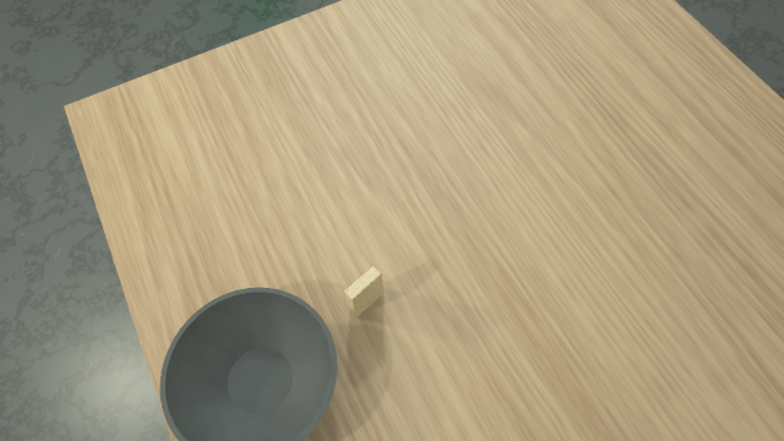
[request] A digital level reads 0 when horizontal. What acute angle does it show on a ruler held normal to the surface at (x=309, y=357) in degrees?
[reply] 50
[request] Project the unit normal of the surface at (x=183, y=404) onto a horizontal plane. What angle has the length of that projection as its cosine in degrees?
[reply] 41
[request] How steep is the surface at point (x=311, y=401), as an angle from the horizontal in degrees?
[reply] 45
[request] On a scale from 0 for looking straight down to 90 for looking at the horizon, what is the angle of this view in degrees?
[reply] 27
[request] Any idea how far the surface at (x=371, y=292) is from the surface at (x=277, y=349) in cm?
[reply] 11.0
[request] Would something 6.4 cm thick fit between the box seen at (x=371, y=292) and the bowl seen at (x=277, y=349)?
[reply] No.
